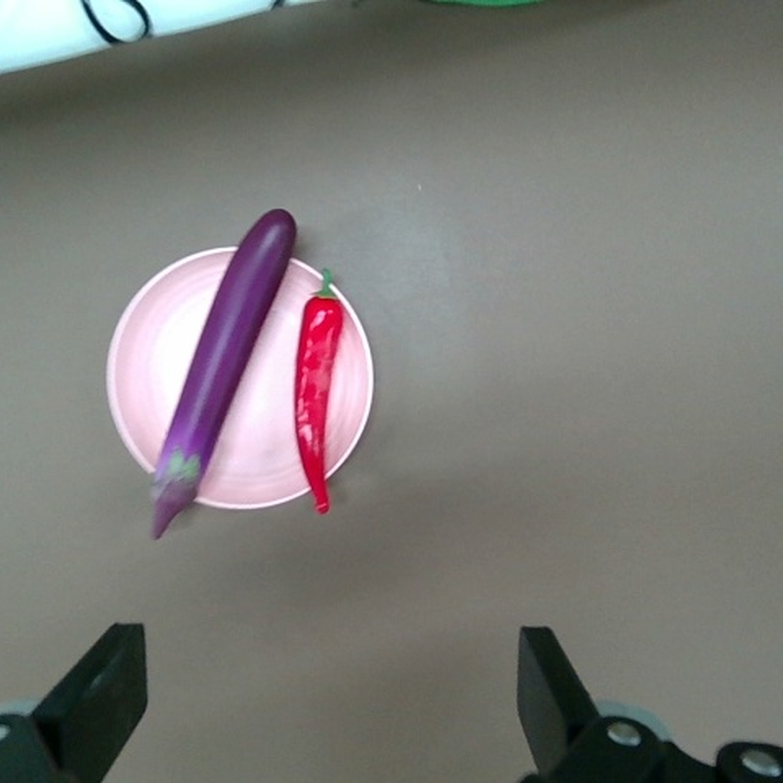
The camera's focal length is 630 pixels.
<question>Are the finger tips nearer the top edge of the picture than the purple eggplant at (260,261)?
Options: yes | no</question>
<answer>no</answer>
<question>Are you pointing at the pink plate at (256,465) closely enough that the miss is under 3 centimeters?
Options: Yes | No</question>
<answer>No</answer>
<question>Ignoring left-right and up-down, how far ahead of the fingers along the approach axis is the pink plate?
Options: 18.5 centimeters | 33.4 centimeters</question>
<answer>33.4 centimeters</answer>
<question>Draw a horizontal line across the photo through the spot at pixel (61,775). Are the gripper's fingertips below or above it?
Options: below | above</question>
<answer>above</answer>
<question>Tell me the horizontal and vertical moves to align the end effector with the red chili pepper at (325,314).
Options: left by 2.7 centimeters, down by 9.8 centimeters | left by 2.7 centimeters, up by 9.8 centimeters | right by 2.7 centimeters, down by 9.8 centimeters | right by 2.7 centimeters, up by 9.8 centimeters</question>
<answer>left by 2.7 centimeters, up by 9.8 centimeters</answer>
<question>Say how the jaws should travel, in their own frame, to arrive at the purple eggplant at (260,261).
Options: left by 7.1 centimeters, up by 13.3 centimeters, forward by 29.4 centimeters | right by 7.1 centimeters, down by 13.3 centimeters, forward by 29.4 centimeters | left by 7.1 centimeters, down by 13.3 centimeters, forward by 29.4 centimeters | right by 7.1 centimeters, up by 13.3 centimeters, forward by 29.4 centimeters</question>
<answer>left by 7.1 centimeters, up by 13.3 centimeters, forward by 29.4 centimeters</answer>
